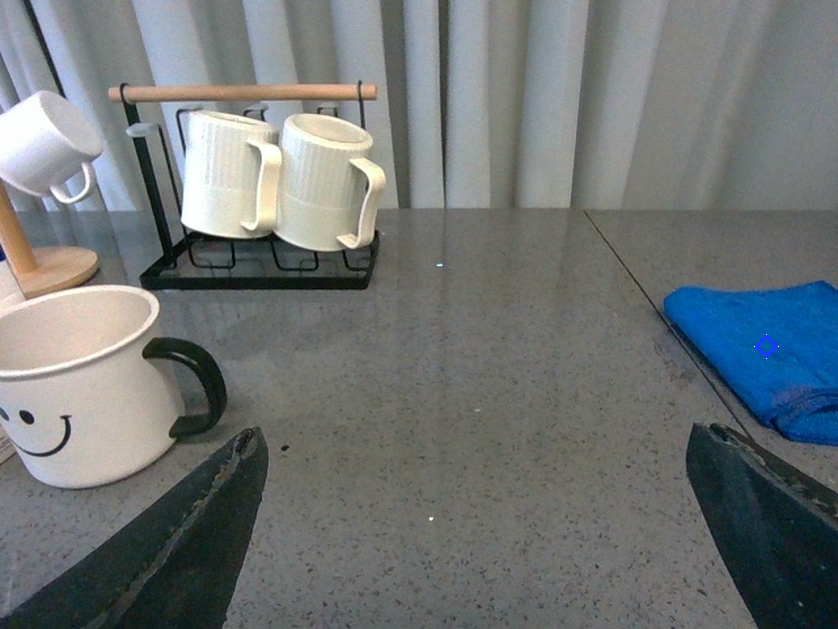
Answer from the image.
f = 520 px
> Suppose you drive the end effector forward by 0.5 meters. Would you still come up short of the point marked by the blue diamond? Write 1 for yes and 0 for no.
0
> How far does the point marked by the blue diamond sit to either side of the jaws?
0.242 meters right
